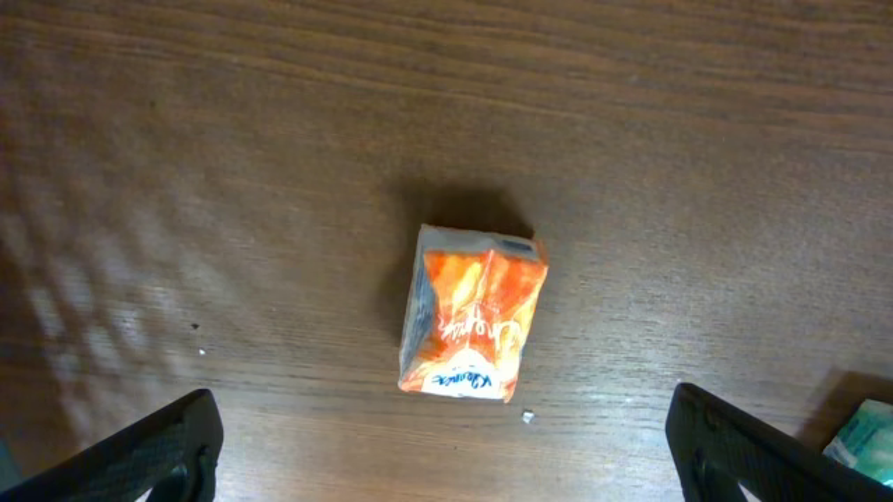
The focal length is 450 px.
1. If each object's y is its pixel distance from the top edge of the image, which is nearer zero, the orange packet near column 479, row 278 or the green packet near column 860, row 448?
The orange packet
2. If a tool sweeps the green packet near column 860, row 448 rightward in the camera image, does the green packet near column 860, row 448 get closer to the orange packet near column 479, row 278?
No
3. Which would survive longer if the image were gradually cropped from the right: the green packet near column 860, row 448 or the orange packet near column 479, row 278?
The orange packet
